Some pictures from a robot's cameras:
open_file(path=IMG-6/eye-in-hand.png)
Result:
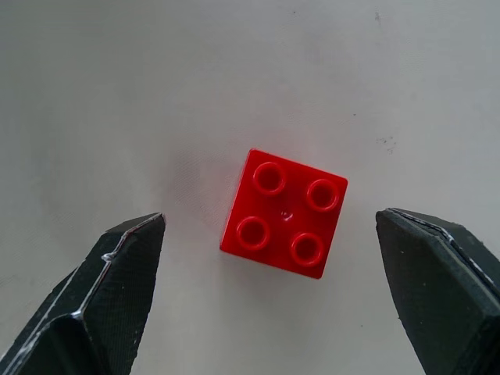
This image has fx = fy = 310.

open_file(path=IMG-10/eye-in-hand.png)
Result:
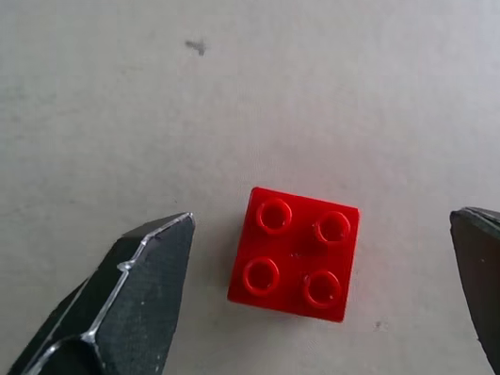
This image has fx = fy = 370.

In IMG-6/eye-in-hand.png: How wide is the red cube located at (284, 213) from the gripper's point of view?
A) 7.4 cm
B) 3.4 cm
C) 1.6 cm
B

